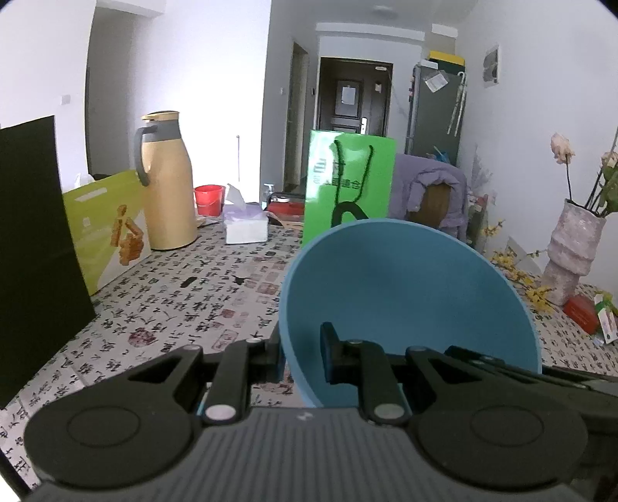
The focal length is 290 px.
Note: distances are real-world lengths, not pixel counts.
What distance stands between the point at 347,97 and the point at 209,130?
2783mm

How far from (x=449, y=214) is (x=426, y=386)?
50.24 inches

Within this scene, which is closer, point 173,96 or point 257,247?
point 257,247

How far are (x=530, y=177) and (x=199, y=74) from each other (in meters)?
3.242

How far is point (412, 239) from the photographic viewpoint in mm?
197

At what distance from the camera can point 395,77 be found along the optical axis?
404.9 cm

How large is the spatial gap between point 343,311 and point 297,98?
14.421 ft

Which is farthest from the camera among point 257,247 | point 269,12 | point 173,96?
point 173,96

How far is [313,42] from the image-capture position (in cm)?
374.4

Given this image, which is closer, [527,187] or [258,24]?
[527,187]

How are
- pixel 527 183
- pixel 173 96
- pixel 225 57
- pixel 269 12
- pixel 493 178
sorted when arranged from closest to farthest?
pixel 527 183
pixel 493 178
pixel 269 12
pixel 225 57
pixel 173 96

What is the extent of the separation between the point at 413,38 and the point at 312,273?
5108mm

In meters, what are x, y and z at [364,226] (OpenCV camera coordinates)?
(0.038, -0.020, 0.188)

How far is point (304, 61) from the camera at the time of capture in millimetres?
3643

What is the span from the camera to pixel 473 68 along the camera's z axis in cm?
212.1

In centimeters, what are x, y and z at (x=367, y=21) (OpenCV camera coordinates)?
(96.6, -369.2, 331.6)

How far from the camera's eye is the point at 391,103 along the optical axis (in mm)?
4266

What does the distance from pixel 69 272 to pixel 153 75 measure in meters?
3.591

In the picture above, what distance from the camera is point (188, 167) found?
631 mm

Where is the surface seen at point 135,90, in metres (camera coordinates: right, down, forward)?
(-2.222, -2.174, 2.808)

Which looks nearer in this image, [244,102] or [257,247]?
[257,247]

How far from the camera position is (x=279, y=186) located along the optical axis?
3.658 meters

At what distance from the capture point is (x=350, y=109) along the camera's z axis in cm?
455.9
